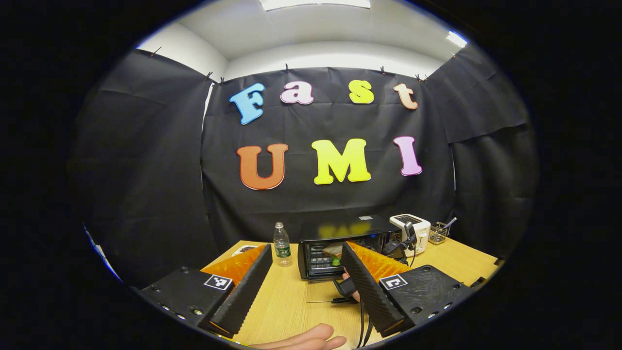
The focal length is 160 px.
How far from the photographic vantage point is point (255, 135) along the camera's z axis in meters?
0.894

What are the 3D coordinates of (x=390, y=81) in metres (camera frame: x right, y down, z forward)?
(0.651, -0.878, 0.874)

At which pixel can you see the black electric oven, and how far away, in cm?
(362, 231), 42.9 cm

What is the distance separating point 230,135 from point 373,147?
2.985 ft

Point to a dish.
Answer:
[243,249]

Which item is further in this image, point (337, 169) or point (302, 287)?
point (337, 169)

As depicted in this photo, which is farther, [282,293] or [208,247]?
[208,247]

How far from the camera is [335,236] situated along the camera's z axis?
1.341ft

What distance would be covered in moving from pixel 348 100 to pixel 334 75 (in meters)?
0.284

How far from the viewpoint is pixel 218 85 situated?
0.875 metres

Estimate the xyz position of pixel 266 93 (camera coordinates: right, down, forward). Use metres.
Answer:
(-0.296, -0.677, 0.912)

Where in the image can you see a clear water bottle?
[281,243]

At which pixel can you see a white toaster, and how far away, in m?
(423, 229), 0.428 m

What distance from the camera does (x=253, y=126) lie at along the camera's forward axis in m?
0.896

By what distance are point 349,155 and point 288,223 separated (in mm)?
569

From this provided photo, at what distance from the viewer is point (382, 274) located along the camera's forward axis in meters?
0.077

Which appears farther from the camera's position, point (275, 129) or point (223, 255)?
point (275, 129)

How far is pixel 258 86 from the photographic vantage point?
2.999ft

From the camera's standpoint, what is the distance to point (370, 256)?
105 mm

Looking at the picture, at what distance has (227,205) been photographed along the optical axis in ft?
2.799

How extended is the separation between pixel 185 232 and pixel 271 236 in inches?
20.91
